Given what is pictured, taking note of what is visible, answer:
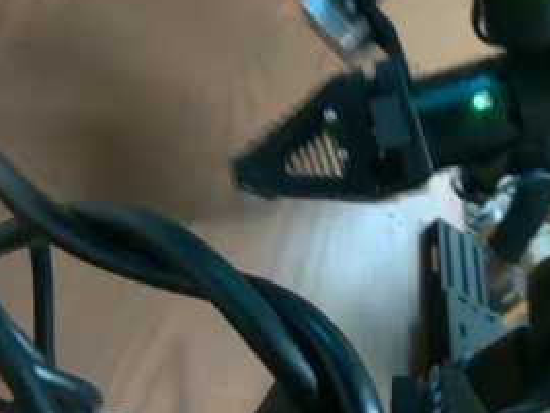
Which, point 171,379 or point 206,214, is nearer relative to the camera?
point 171,379

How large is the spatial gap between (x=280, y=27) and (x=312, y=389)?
72.3 centimetres

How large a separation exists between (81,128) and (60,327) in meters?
0.156

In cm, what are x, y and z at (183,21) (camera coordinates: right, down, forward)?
(-8.4, -17.6, 64.6)

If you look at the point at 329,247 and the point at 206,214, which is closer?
the point at 206,214

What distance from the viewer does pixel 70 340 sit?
378 millimetres

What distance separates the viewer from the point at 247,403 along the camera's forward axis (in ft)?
1.366

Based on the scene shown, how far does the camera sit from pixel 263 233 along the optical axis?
1.718ft

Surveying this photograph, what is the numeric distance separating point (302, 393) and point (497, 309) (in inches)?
22.81

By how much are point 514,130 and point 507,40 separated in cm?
4.7

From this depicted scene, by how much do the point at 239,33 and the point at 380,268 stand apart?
29.0 centimetres

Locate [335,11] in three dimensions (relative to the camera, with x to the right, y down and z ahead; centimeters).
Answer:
(3.4, -10.7, 36.2)

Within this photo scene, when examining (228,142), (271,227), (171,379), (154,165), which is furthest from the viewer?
(228,142)

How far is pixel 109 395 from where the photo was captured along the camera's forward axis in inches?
14.56

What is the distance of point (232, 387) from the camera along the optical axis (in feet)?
1.372

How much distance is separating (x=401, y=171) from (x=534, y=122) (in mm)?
76

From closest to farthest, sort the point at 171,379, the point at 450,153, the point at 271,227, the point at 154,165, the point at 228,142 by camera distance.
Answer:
the point at 450,153 → the point at 171,379 → the point at 154,165 → the point at 271,227 → the point at 228,142

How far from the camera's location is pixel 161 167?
503 millimetres

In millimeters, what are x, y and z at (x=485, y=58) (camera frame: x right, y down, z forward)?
(113, -79, 342)

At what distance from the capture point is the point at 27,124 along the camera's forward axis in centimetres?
45.4

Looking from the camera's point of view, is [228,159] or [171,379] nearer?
[171,379]

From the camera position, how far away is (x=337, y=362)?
79 millimetres

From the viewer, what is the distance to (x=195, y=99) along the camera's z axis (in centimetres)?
58.1
